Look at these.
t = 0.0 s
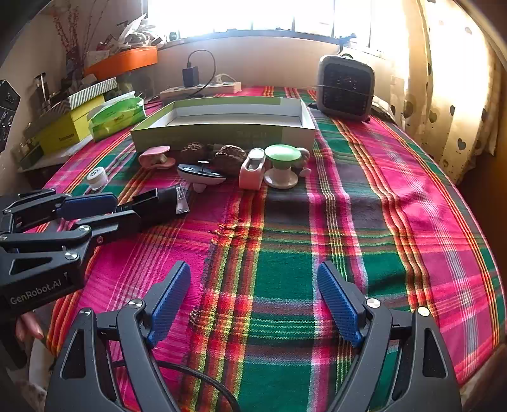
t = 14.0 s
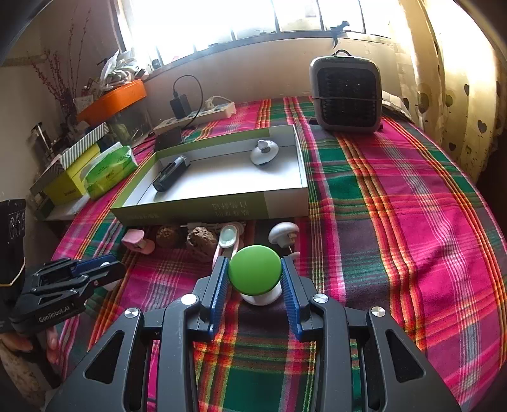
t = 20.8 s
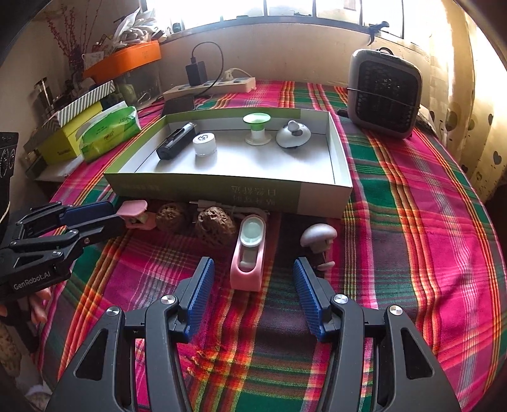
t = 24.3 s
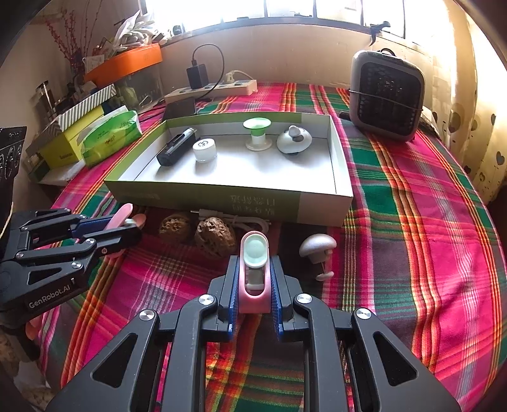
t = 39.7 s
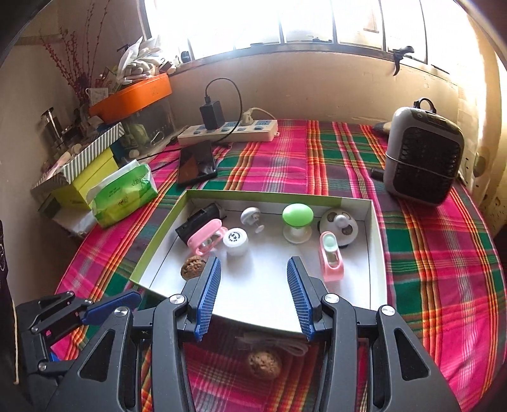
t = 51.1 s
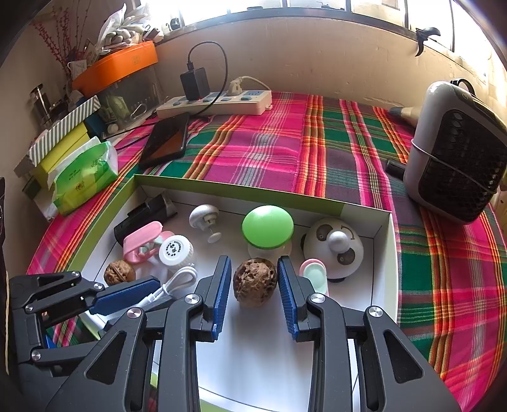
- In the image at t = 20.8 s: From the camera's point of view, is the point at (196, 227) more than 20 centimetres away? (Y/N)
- N.
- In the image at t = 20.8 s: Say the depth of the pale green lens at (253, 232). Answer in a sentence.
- Judging by eye, the pale green lens at (253, 232) is 12.4 centimetres from the camera.
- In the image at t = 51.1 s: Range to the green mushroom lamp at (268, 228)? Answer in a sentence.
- The distance from the camera to the green mushroom lamp at (268, 228) comes out to 12.3 centimetres.
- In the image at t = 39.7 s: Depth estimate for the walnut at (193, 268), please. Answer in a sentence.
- The walnut at (193, 268) appears at a camera distance of 18.2 centimetres.
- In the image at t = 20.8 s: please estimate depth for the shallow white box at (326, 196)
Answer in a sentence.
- From the lens, the shallow white box at (326, 196) is about 13.3 centimetres away.
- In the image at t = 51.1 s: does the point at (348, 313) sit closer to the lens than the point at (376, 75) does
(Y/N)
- Y.
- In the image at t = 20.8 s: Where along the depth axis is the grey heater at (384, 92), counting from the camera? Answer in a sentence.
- The grey heater at (384, 92) has a depth from the camera of 19.1 centimetres.
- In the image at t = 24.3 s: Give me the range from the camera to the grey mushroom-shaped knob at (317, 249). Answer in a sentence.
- Along the camera's viewing axis, the grey mushroom-shaped knob at (317, 249) is 11.5 centimetres out.
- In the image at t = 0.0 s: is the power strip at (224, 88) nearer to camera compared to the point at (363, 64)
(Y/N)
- N.
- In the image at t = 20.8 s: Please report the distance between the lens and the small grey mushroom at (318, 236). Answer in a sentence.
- The distance between the lens and the small grey mushroom at (318, 236) is 11.7 centimetres.
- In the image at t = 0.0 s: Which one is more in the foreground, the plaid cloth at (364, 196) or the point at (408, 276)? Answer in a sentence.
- Of the plaid cloth at (364, 196) and the point at (408, 276), the shallower in depth is the point at (408, 276).
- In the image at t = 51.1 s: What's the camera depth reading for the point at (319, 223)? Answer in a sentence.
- The distance between the lens and the point at (319, 223) is 13.3 centimetres.
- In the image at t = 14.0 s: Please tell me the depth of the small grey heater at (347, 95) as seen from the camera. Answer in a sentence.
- The depth of the small grey heater at (347, 95) is 23.5 centimetres.
